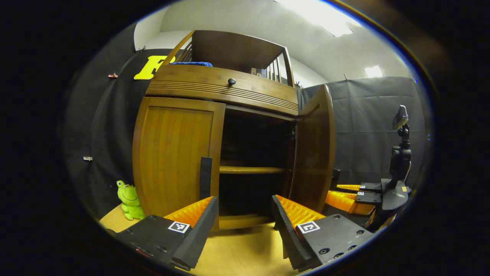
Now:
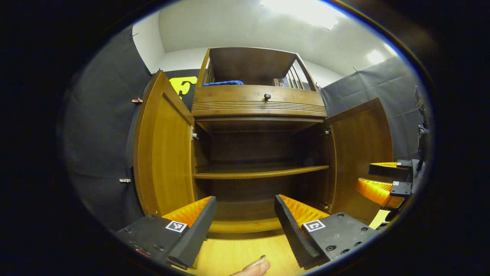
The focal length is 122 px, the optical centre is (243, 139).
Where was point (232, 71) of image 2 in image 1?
[211, 55]
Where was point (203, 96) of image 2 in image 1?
[163, 74]
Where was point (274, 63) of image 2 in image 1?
[258, 53]
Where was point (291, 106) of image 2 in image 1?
[258, 97]
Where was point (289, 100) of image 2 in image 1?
[258, 90]
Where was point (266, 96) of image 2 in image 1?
[231, 81]
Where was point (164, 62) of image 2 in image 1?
[155, 40]
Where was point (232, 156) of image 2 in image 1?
hidden
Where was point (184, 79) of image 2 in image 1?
[162, 57]
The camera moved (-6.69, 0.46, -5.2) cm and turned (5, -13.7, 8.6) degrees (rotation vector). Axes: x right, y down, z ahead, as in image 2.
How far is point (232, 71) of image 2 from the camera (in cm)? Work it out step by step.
Match in image 1: (211, 55)
Lens distortion: too large to triangulate
Estimated depth ≈ 80.3 cm
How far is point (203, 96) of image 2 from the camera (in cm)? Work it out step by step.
Match in image 1: (163, 74)
Lens distortion: too large to triangulate
Estimated depth ≈ 43.1 cm
